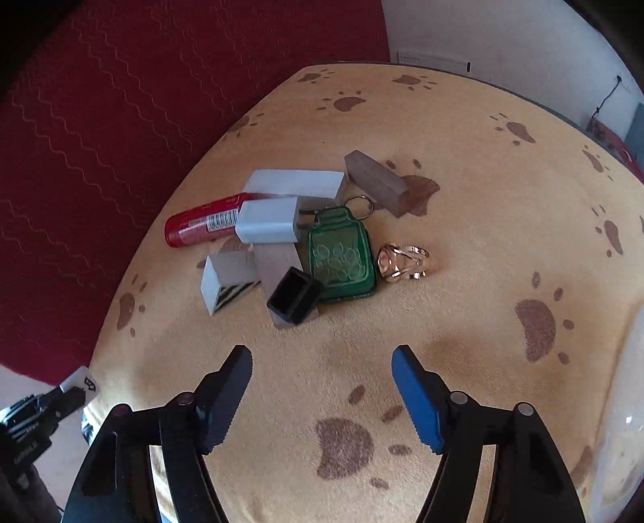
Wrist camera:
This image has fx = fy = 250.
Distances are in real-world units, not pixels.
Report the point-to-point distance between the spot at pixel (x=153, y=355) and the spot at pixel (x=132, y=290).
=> Approximately 3.6 in.
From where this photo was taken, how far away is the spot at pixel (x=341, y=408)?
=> 5.5 in from the camera.
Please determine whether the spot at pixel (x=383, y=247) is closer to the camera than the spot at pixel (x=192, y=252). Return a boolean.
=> True
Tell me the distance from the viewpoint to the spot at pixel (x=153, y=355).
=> The spot at pixel (x=153, y=355) sits about 7.2 in away.
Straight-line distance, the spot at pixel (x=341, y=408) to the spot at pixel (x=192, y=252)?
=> I'd say 7.4 in.
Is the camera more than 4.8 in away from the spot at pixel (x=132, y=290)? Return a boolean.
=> True
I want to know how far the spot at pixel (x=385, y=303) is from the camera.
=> That's 6.2 in.
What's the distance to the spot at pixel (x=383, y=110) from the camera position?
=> Close to 9.1 in.
